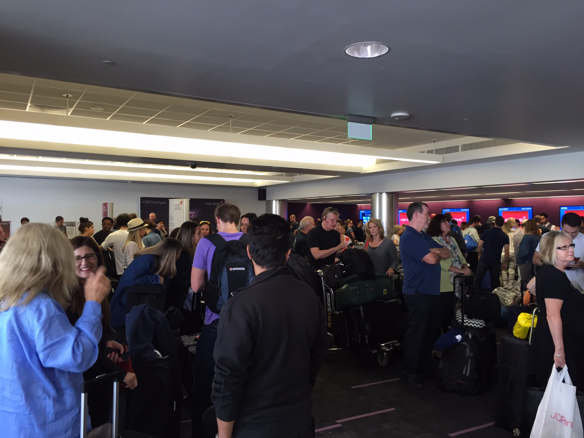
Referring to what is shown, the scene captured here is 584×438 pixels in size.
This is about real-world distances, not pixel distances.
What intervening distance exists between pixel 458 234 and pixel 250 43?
4912 mm

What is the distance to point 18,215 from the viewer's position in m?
13.8

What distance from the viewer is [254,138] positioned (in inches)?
282

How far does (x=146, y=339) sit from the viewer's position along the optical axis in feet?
8.84

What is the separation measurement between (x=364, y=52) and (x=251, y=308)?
7.87 ft

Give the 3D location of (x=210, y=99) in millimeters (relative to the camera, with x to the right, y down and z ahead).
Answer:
(-848, -1247, 4617)

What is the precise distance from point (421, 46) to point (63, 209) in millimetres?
14053

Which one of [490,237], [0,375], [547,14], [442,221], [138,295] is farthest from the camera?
[490,237]

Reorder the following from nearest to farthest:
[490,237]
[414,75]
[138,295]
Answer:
[138,295] < [414,75] < [490,237]

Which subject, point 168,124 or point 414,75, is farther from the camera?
point 168,124

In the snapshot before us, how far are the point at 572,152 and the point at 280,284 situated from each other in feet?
27.7

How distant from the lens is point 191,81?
160 inches

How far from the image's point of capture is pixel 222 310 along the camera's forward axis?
5.50 ft

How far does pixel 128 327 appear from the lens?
8.68 ft

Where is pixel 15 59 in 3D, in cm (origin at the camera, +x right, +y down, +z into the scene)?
(-216, -125, 348)

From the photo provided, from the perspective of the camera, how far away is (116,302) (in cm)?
334

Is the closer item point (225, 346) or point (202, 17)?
point (225, 346)

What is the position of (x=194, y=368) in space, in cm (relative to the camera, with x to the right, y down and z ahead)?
(-64, 98, 293)

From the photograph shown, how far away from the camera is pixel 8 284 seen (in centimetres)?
152

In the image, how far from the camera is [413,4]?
254 centimetres

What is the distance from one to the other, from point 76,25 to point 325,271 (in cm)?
347

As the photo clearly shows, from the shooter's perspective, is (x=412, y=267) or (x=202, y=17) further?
(x=412, y=267)

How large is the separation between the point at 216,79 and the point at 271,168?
660 centimetres
